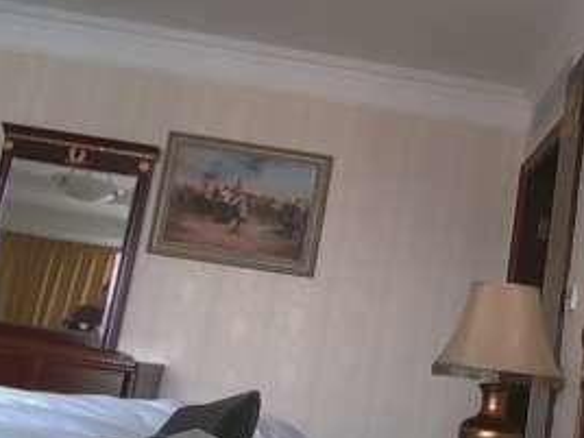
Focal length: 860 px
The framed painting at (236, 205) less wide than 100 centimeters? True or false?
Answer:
true
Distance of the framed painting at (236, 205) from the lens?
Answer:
about 398.9 centimeters
